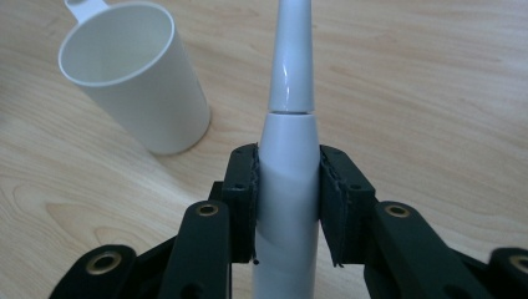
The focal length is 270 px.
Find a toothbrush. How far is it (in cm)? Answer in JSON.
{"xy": [288, 147], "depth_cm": 8.7}
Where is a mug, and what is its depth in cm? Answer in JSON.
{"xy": [123, 59], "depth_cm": 20.7}
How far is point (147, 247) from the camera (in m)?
0.20
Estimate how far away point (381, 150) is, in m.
0.22
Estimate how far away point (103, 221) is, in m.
0.22
